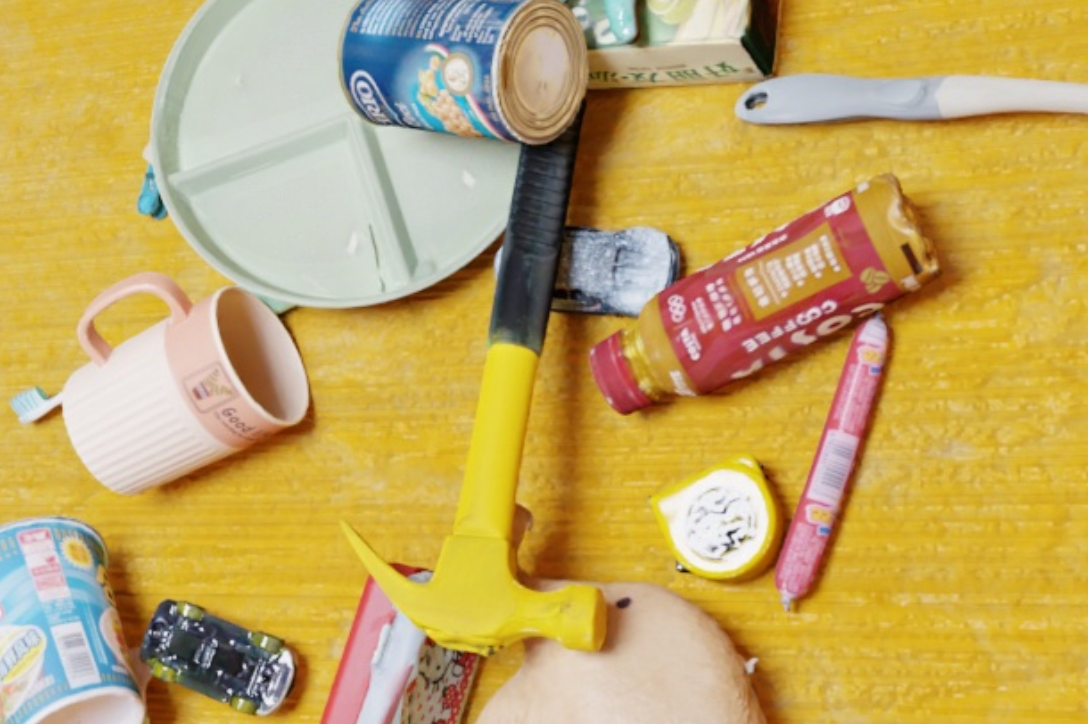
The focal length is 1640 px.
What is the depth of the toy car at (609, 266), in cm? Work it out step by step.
Endpoints: (556, 272), (681, 271)
Real size ≈ 6.6 cm
Size in pixels = √((681 - 556)² + (272 - 271)²) = 125 px
Depth = focal length × real size / size in pixels = 1640 × 6.6 / 125 = 86.6 cm
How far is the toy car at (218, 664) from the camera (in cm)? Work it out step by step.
Endpoints: (146, 628), (292, 687)
Real size ≈ 8.3 cm
Size in pixels = √((292 - 146)² + (687 - 628)²) = 157 px
Depth = focal length × real size / size in pixels = 1640 × 8.3 / 157 = 86.7 cm
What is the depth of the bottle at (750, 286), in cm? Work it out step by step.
Endpoints: (599, 390), (919, 222)
Real size ≈ 17.7 cm
Size in pixels = √((919 - 599)² + (390 - 222)²) = 361 px
Depth = focal length × real size / size in pixels = 1640 × 17.7 / 361 = 80.4 cm
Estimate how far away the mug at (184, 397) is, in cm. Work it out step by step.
Endpoints: (65, 425), (286, 328)
Real size ≈ 13.2 cm
Size in pixels = √((286 - 65)² + (425 - 328)²) = 241 px
Depth = focal length × real size / size in pixels = 1640 × 13.2 / 241 = 89.8 cm
